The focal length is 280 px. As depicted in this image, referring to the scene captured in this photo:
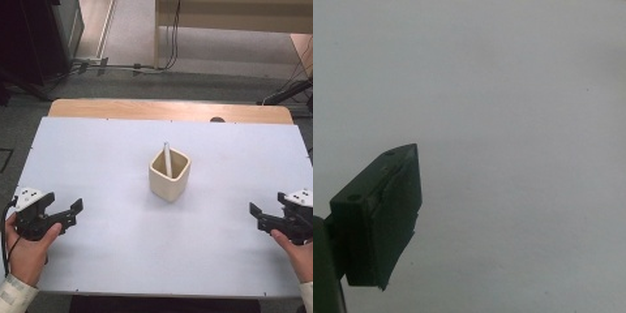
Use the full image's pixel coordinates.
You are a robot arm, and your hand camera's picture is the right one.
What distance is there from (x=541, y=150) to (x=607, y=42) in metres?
0.201

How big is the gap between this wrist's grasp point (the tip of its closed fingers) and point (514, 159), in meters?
0.083

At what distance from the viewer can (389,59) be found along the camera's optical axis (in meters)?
0.243

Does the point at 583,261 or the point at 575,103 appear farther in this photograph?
the point at 575,103

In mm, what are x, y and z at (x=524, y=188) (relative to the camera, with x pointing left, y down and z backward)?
(-36, 20, -179)

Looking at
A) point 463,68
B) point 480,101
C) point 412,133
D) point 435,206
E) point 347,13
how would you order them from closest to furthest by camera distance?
point 435,206 < point 412,133 < point 480,101 < point 463,68 < point 347,13

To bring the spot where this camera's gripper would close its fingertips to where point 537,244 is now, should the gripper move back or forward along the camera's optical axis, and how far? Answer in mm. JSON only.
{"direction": "forward", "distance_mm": 46}

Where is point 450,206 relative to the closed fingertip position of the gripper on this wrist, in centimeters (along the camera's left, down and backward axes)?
(3.2, 2.7, -5.5)

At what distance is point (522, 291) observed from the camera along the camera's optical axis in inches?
5.48

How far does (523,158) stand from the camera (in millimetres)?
194

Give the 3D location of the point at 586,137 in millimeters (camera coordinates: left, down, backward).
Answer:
(-92, -15, -214)

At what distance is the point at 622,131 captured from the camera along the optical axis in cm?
22.3

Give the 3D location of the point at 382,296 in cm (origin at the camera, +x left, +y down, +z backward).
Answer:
(3.9, 6.4, -13.3)

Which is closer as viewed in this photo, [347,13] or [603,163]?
[603,163]

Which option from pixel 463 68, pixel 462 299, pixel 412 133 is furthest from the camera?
pixel 463 68

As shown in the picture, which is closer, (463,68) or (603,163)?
(603,163)

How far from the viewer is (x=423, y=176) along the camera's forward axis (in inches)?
6.93

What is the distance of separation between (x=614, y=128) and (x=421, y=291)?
189mm

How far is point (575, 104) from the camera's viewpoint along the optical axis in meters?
0.237

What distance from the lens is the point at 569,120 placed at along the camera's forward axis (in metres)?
0.223

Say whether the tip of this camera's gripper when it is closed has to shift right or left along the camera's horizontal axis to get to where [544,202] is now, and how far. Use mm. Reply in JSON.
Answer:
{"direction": "right", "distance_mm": 26}

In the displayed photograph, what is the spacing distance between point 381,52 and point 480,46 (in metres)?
0.090

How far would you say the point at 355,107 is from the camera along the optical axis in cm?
20.5

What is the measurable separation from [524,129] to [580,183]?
57mm

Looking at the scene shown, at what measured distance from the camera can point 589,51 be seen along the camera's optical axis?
0.295m

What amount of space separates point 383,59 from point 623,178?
0.691 feet

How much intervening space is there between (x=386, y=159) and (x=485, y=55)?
205 mm
